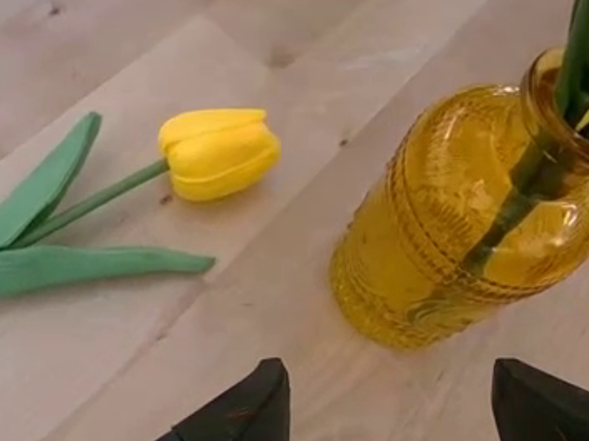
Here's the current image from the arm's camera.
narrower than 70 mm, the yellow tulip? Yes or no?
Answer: yes
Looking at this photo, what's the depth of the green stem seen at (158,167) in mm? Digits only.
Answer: 204
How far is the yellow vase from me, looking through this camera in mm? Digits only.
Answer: 145
